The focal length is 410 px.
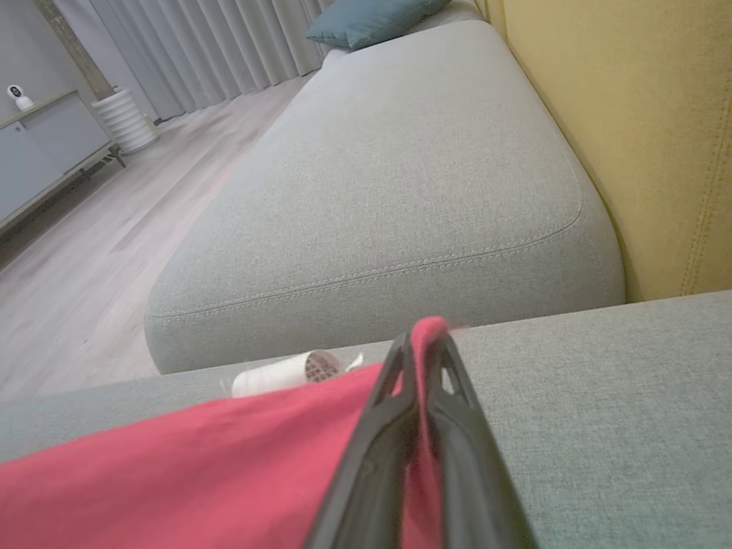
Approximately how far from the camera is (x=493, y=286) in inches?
14.65

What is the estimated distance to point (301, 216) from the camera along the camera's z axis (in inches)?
19.25

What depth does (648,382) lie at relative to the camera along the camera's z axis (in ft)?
0.59

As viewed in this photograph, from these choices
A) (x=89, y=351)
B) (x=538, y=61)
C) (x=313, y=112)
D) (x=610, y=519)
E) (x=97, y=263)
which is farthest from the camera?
(x=97, y=263)

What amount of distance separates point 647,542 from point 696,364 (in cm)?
9.8

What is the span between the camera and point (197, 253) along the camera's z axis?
52.5cm

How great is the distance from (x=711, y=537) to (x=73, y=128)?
3172 mm

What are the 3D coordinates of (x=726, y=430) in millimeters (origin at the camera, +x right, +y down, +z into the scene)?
(153, 66, 146)

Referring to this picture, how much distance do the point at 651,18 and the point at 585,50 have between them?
6.71 inches

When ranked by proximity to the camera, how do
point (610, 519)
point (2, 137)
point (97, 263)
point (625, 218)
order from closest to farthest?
point (610, 519) → point (625, 218) → point (97, 263) → point (2, 137)

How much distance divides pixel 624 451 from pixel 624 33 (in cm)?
33.3

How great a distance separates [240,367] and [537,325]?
23.7 cm

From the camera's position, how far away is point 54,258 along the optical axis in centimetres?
192.0

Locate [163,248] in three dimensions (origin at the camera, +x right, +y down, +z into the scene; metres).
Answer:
(-0.721, -0.090, 1.564)

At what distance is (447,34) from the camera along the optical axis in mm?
1062

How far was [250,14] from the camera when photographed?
3207 millimetres

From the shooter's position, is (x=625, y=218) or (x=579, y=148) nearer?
(x=625, y=218)

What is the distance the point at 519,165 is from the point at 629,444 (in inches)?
13.64

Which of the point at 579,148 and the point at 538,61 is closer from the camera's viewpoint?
the point at 579,148

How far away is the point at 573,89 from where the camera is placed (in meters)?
0.48

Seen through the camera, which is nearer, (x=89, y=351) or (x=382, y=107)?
(x=382, y=107)

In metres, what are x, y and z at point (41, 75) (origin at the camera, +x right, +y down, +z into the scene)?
(-2.010, -1.236, 2.801)

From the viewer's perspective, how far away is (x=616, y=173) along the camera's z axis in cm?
37.3
